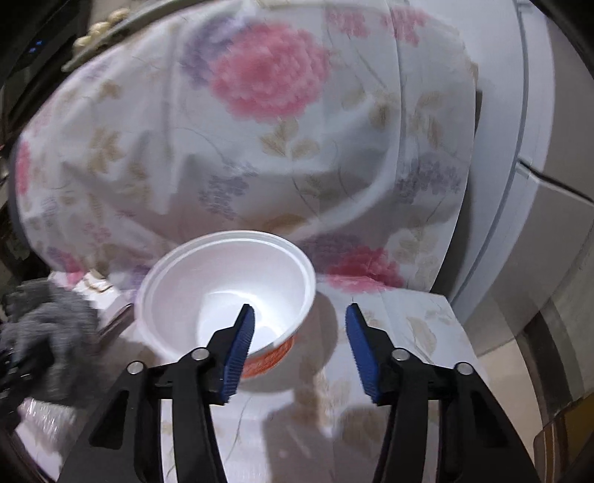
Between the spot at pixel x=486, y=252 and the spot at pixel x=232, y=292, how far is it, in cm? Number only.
38.4
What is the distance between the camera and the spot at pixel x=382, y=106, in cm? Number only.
15.9
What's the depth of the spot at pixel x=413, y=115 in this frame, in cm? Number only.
15.8
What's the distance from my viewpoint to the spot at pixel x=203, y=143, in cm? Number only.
18.1
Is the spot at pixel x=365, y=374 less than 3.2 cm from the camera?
no
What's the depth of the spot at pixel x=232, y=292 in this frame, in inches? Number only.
9.1
